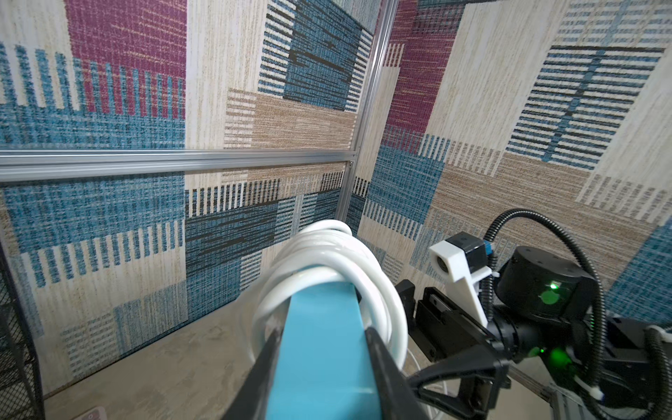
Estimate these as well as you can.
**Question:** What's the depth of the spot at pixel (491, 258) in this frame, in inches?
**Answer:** 10.3 inches

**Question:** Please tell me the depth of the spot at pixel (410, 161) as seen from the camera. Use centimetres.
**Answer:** 74.7 centimetres

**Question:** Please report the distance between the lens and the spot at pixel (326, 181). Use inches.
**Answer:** 31.8 inches

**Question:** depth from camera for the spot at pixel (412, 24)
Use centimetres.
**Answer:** 68.4 centimetres

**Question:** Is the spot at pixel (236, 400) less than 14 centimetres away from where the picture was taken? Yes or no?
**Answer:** yes

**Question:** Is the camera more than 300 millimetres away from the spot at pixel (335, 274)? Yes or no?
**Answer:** no

